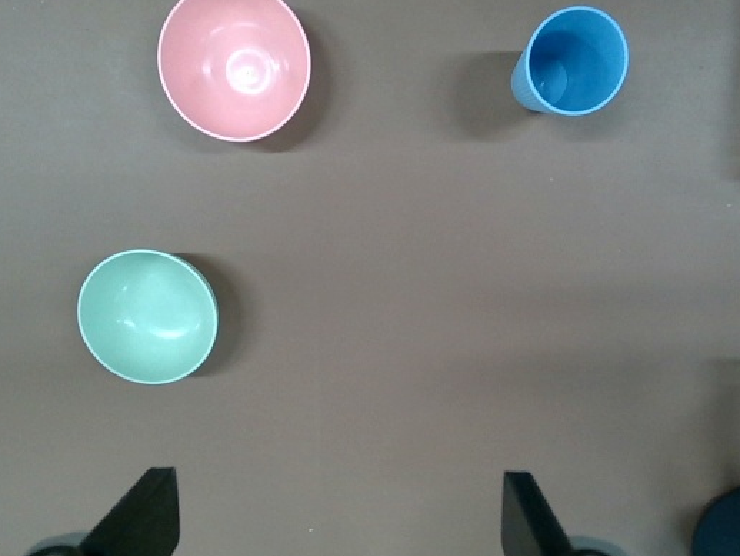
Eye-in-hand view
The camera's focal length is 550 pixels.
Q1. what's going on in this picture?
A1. a gripper is looking down at a plain grey-brown surface with a couple of bowls, a cup and part of a dark object at the edge.

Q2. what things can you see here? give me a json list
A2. ["pink bowl", "mint green bowl", "blue cup", "dark rounded object at the edge", "gripper fingers"]

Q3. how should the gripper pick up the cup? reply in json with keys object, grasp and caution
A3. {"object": "cup", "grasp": "open the fingers, line them up with the rim and pinch one side wall", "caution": "grip gently so it doesn't tip or get squashed"}

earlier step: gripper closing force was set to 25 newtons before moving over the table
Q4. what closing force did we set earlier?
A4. the closing force was set to 25 newtons.

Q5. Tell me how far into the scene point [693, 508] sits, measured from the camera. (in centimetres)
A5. 62.9

